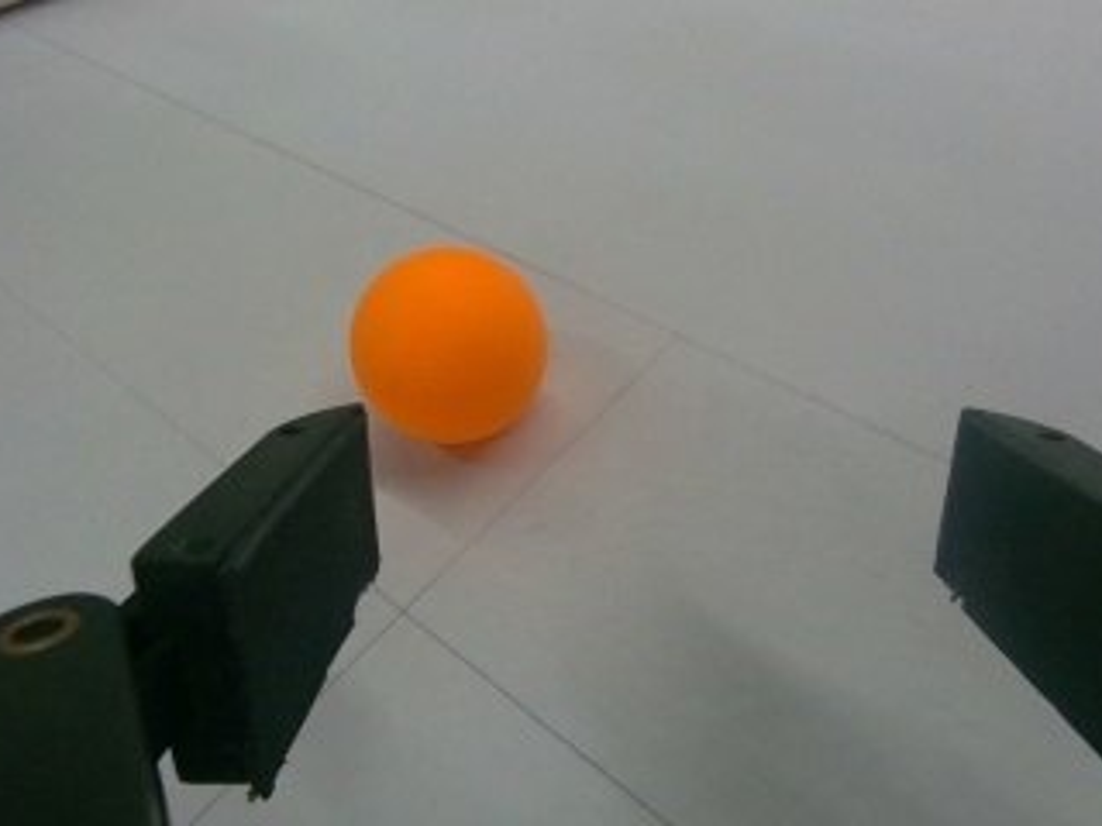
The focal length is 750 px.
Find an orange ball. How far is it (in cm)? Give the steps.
Pixel: (449, 332)
Endpoints: (352, 345), (545, 345)
Size in pixels = 545 - 352 = 193 px
Real size: about 3.7 cm
Distance = focal length * real size / size in pixels = 750 * 3.7 / 193 = 14.4 cm
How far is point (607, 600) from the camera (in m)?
0.14
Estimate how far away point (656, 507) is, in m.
0.15
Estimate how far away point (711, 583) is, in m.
0.14
